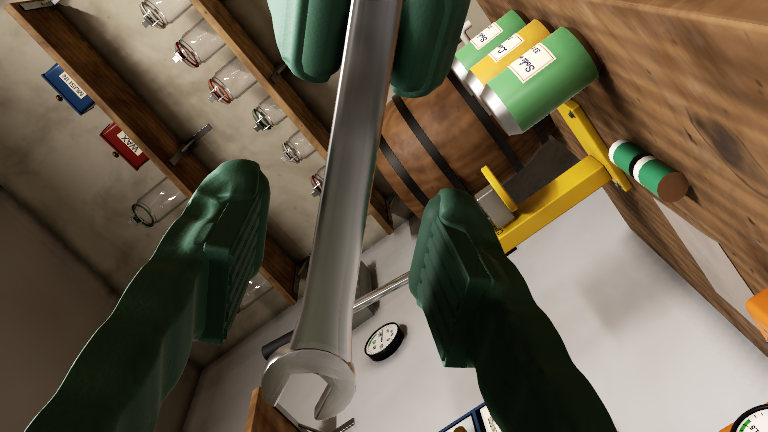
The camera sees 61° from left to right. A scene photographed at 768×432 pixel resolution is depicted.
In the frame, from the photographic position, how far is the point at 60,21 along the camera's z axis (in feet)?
6.028

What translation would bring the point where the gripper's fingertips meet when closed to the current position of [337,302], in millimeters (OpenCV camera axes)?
(-2, 21, 15)

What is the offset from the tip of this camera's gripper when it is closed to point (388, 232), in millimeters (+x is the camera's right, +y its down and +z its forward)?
(25, 45, 1773)

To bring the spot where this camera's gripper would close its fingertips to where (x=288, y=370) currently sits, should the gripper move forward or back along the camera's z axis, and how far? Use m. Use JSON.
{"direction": "forward", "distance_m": 0.025}

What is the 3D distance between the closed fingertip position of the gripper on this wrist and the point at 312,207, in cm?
197.5

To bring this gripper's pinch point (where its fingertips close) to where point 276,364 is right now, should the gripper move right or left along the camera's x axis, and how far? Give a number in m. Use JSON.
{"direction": "left", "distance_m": 0.022}

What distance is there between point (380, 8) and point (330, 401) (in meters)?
0.122

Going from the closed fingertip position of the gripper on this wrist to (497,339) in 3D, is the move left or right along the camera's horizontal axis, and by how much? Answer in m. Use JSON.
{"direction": "right", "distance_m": 0.035}

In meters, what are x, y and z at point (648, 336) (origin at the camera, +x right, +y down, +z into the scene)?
(0.443, 0.202, 1.090)

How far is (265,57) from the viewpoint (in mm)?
1941

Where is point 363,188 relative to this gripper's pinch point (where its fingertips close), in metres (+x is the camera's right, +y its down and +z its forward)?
(0.006, -0.012, 0.000)

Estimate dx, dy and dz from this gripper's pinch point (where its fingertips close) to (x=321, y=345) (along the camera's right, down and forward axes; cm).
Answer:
(-0.8, 3.5, 2.2)

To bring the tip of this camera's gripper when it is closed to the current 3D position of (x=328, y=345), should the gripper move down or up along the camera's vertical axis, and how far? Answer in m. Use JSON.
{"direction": "down", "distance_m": 0.035}

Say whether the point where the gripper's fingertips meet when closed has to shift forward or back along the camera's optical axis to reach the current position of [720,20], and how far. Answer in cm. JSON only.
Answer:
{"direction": "forward", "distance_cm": 18.6}

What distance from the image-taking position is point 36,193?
206.4 centimetres

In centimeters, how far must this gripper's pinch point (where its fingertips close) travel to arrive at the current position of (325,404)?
6.5

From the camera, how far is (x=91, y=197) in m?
2.080

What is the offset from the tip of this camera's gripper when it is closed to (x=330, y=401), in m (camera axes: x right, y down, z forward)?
(-0.006, 0.055, 0.031)
